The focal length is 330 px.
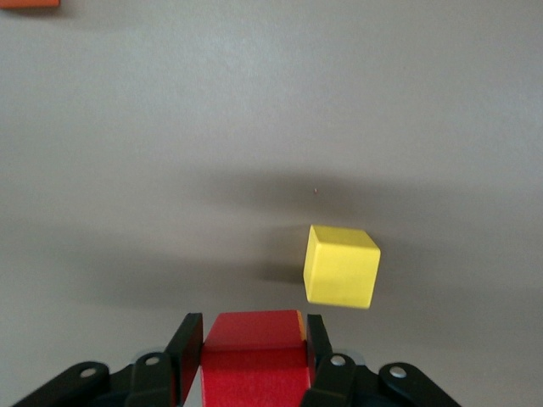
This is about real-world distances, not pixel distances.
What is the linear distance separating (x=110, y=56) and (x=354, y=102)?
19.6cm

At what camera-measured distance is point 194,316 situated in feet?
0.50

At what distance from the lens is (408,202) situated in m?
0.29

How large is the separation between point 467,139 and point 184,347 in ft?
0.89

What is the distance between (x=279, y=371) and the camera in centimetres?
14.1

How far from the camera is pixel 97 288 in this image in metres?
0.30

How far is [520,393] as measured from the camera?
0.34 metres

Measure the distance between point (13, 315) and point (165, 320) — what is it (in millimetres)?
144

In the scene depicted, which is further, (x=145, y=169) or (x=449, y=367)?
(x=449, y=367)

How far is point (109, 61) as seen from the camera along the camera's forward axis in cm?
25.7

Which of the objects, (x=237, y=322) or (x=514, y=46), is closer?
(x=237, y=322)

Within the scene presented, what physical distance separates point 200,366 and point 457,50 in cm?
28.6

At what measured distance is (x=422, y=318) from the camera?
317 millimetres

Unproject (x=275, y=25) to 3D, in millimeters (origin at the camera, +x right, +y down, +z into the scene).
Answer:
(1, -140, 251)

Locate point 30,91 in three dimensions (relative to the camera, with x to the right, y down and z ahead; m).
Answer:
(-0.196, -0.093, 0.262)

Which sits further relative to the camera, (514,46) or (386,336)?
(386,336)

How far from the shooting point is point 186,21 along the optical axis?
0.821ft

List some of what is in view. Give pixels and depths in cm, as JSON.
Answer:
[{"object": "red block", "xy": [255, 356], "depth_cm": 14.1}, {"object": "yellow cube", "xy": [340, 265], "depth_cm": 25.0}]
